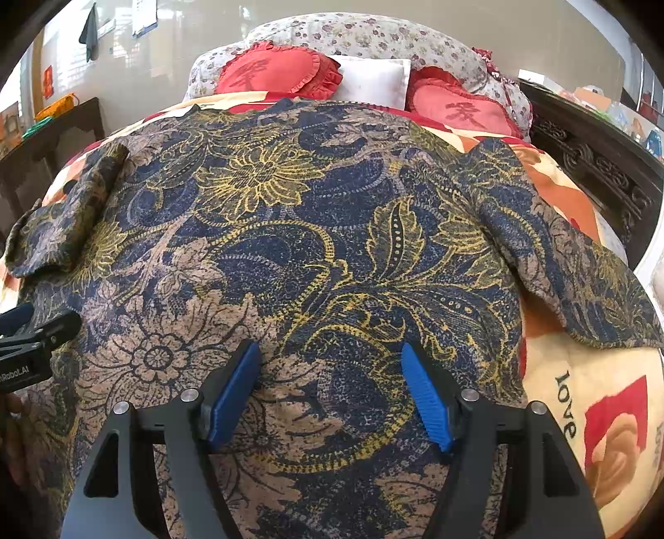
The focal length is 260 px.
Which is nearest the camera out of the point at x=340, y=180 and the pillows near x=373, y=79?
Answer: The point at x=340, y=180
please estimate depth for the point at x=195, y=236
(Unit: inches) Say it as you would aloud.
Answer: Six inches
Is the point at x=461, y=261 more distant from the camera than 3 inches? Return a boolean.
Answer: True
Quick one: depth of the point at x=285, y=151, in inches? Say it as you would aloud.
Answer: Seven inches
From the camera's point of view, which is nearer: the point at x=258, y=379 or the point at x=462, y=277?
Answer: The point at x=258, y=379
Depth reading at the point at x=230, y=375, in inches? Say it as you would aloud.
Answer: Three inches
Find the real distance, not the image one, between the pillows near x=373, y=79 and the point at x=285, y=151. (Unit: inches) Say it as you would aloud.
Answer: Twenty-four inches
